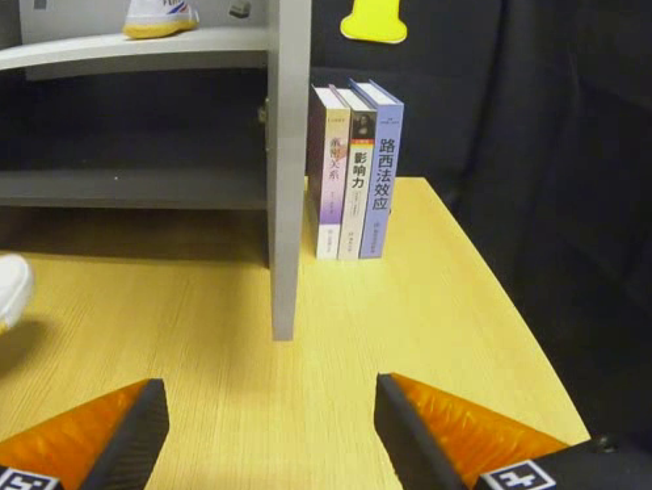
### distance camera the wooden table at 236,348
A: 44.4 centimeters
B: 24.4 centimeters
A

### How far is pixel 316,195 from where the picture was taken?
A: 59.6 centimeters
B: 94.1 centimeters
A

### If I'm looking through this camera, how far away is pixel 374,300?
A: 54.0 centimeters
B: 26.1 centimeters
A

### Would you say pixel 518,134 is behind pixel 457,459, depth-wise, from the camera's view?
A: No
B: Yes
B

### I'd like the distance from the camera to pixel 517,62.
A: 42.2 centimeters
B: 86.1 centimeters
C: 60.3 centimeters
B

